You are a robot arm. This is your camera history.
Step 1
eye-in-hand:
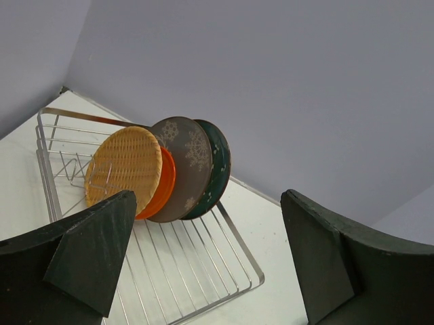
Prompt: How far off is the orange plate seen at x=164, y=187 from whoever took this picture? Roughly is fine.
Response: roughly 482 mm

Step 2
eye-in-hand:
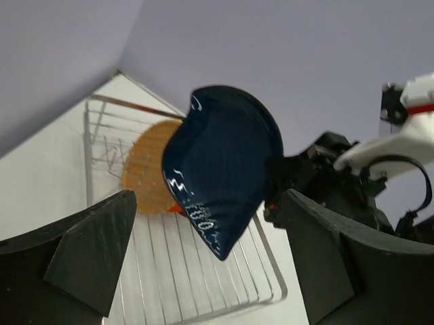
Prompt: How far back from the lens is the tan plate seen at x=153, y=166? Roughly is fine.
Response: roughly 480 mm

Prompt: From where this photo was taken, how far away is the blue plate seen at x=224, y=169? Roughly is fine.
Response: roughly 336 mm

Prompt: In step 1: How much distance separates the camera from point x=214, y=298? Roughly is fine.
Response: roughly 508 mm

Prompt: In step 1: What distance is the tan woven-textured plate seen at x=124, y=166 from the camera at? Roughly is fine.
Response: roughly 470 mm

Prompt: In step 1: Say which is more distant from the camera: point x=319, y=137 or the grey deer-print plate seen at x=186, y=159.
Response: point x=319, y=137

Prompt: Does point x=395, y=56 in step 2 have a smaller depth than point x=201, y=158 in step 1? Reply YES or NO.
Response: NO

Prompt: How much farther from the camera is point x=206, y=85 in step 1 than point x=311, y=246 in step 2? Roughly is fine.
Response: 623 mm

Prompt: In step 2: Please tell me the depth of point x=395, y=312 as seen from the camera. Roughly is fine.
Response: roughly 61 mm

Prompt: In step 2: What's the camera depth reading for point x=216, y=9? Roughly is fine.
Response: roughly 611 mm

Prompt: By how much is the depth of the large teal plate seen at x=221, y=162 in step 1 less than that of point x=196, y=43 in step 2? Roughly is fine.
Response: 178 mm

